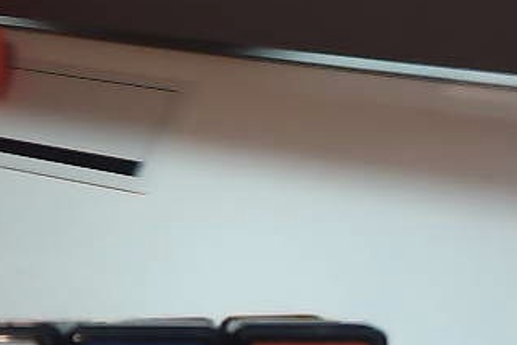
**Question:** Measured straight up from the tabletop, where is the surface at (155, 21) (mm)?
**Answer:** 36 mm

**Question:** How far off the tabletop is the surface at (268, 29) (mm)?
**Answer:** 41 mm

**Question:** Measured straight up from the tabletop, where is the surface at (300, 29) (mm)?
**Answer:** 45 mm

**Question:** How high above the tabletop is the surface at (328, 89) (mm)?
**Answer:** 0 mm

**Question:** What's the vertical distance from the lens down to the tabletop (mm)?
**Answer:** 391 mm

